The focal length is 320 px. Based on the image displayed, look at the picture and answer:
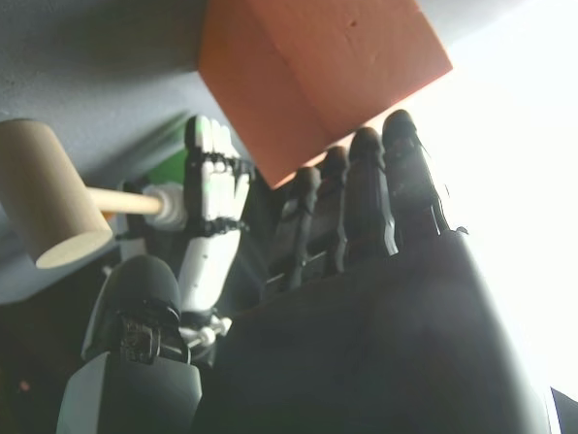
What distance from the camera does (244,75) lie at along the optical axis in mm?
192

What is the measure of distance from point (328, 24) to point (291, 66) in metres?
0.030

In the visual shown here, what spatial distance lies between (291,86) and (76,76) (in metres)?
0.114

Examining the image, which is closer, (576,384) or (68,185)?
(68,185)

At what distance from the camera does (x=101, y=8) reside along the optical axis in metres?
0.145

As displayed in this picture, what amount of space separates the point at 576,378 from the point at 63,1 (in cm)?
94.5

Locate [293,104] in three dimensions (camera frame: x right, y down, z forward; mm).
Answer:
(2, -59, 170)

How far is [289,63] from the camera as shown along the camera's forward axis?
159 millimetres

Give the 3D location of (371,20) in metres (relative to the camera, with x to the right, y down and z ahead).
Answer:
(0.043, -0.102, 0.169)

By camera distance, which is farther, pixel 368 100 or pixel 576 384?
pixel 576 384

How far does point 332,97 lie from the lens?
0.162 meters

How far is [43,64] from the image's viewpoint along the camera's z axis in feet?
0.505

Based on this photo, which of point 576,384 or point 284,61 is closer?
point 284,61

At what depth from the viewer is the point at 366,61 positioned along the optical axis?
0.168 m

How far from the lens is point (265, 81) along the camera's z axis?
17.9 cm

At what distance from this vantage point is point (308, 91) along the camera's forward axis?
0.159 m

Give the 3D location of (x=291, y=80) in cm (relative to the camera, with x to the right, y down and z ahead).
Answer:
(0.1, -6.8, 16.2)

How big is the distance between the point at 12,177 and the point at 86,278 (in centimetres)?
68.0

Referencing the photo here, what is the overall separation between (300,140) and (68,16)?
0.115 meters

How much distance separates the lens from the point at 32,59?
0.147 metres

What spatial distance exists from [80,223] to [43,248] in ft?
0.065
